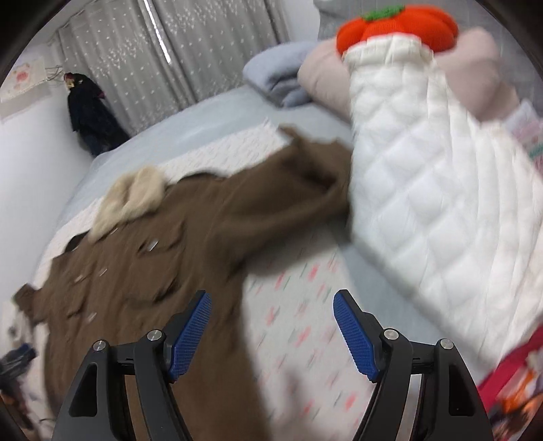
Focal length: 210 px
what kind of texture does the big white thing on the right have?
it has a quilted, diamond-like stitched texture.
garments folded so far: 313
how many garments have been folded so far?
313 garments
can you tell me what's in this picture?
a brown jacket is spread out on a bed with a patterned sheet, with pillows, a white quilted item and an orange pumpkin-shaped plush nearby, and two black gripper fingers at the bottom.
Depth reading at the surface at (211, 264)? I need it in centimeters.
24.8 centimeters
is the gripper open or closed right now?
the gripper is open.
